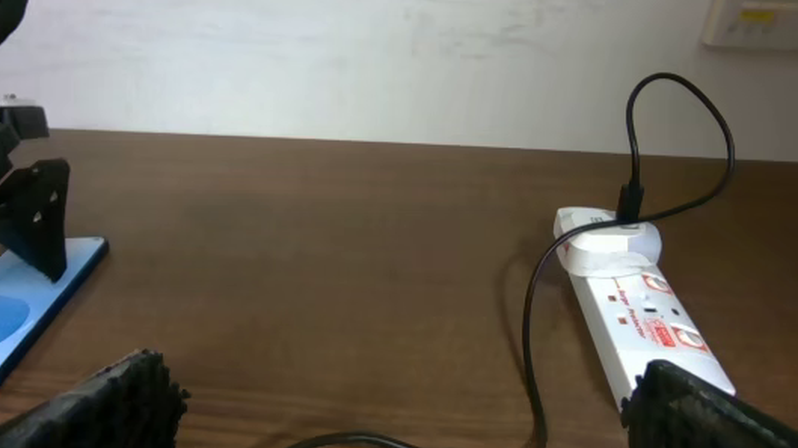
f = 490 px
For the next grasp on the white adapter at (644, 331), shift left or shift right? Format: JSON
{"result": "right"}

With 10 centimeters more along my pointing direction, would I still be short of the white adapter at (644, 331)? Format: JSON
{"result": true}

